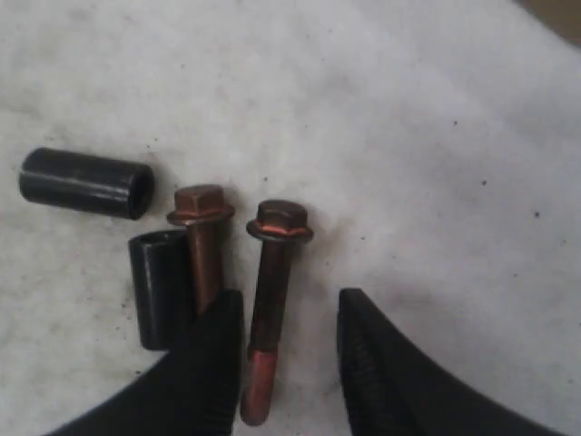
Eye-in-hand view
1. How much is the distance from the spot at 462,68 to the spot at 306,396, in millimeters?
117
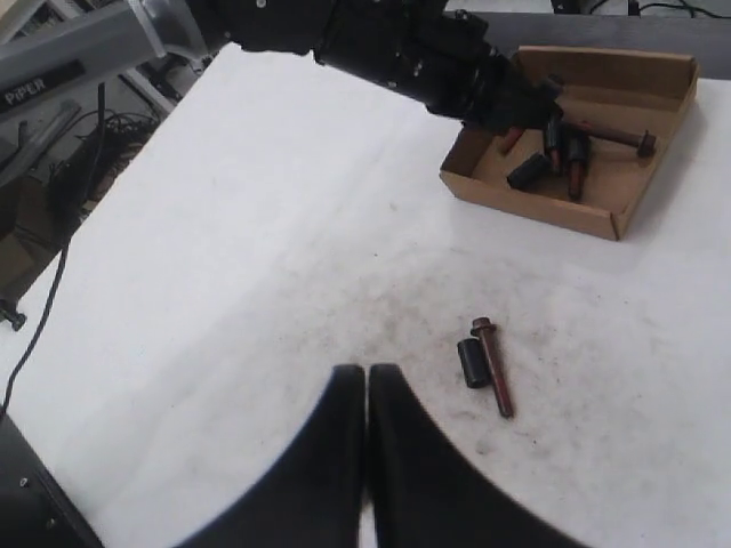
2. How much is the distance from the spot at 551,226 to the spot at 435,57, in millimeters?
173
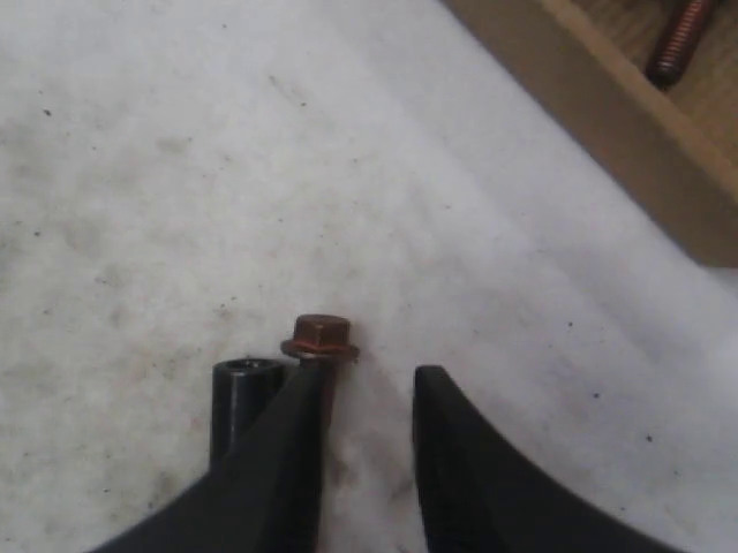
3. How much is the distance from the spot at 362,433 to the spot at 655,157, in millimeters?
103
